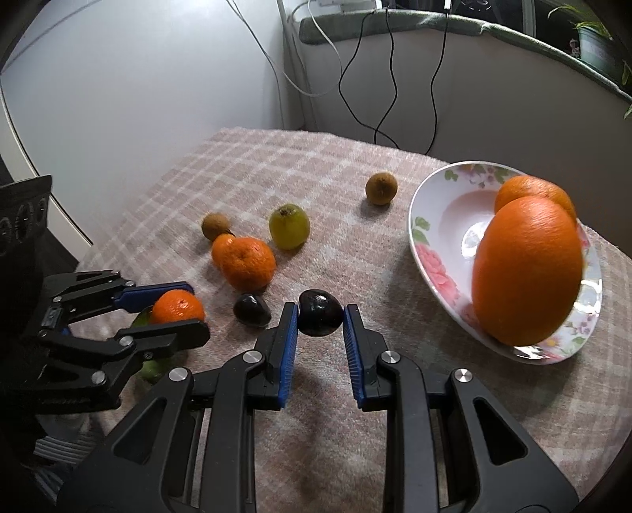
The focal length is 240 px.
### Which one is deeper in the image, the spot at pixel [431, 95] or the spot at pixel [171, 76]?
The more distant is the spot at pixel [431, 95].

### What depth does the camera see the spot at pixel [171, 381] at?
It's 5.9 cm away.

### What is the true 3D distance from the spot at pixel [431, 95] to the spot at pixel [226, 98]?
My estimate is 43.2 cm.

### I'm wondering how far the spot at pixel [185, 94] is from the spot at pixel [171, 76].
Just about 5.1 cm.

